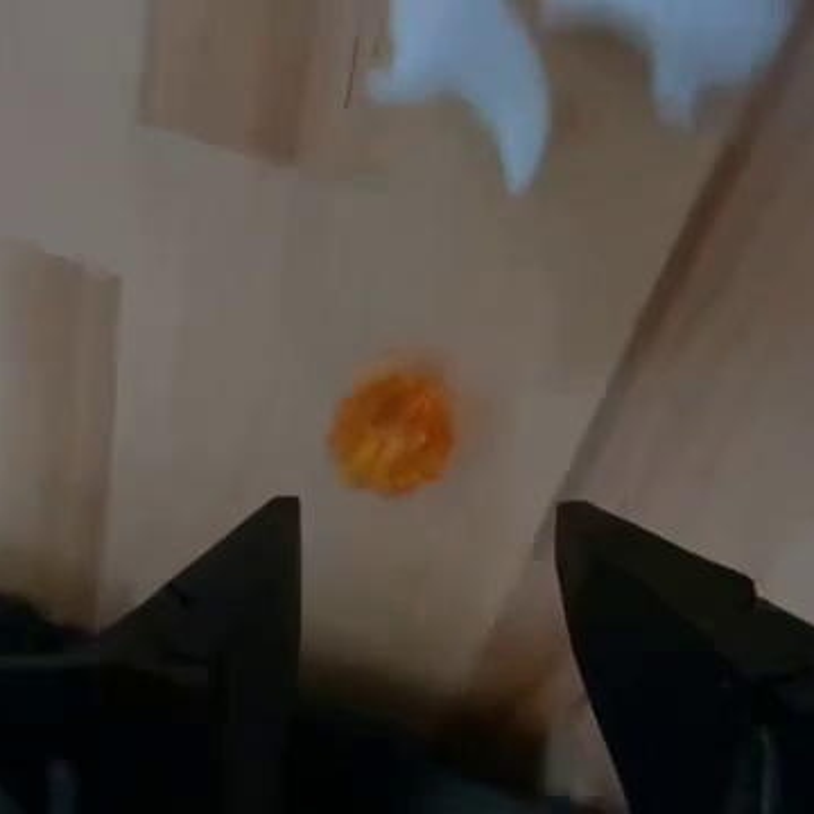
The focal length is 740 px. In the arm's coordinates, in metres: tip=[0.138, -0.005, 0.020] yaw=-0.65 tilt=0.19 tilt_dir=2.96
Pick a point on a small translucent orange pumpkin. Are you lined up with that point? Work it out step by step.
Small translucent orange pumpkin: at (392, 437)
Where the gripper would land: (477, 438)
Gap right in the image: about -0.015 m
Gap up in the image: about 0.001 m
Image right, in the arm's axes = (cos(yaw), sin(yaw)) = (cos(-0.65), sin(-0.65)) = (0.796, -0.605)
Image up, in the arm's axes = (-sin(yaw), cos(yaw)) = (0.605, 0.796)
Move = gap right * image right + gap up * image up = -0.015 * (0.796, -0.605) + 0.001 * (0.605, 0.796) = (-0.011, 0.010) m
Goal = tip + move = (0.138, -0.005) + (-0.011, 0.010) = (0.127, 0.005) m
Length of the move = sqrt((-0.011)^2 + 0.010^2) = 0.015 m
Lined up (within 0.02 m)? 0.015 < 0.02, so yes
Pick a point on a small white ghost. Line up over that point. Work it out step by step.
Small white ghost: at (466, 57)
Where the gripper would land: (477, 438)
Gap right in the image: about -0.003 m
Gap up in the image: about 0.065 m
Image right, in the arm's axes = (cos(yaw), sin(yaw)) = (cos(-0.65), sin(-0.65)) = (0.796, -0.605)
Image up, in the arm's axes = (-sin(yaw), cos(yaw)) = (0.605, 0.796)
Move = gap right * image right + gap up * image up = -0.003 * (0.796, -0.605) + 0.065 * (0.605, 0.796) = (0.037, 0.054) m
Goal = tip + move = (0.138, -0.005) + (0.037, 0.054) = (0.175, 0.049) m
Length of the move = sqrt(0.037^2 + 0.054^2) = 0.065 m
Lined up before the move (within 0.02 m)? 0.065 >= 0.02, so no
